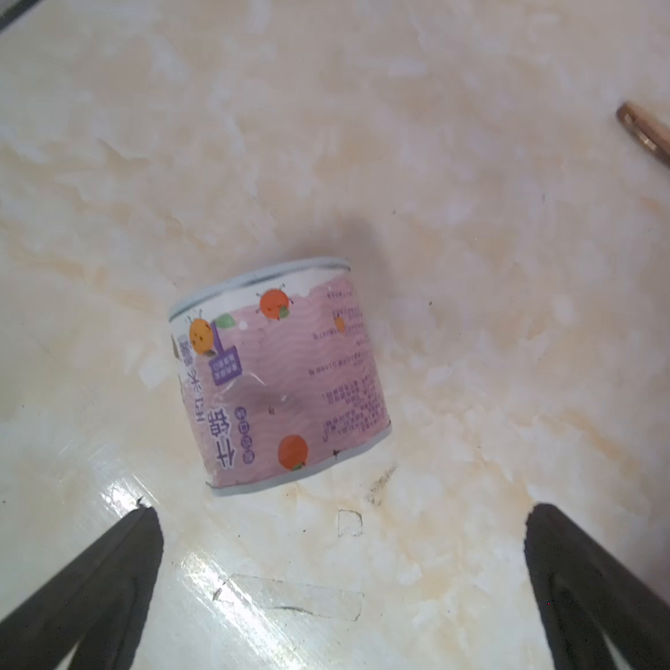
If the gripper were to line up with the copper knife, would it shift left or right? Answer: Right
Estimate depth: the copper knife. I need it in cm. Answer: Around 23.3 centimeters
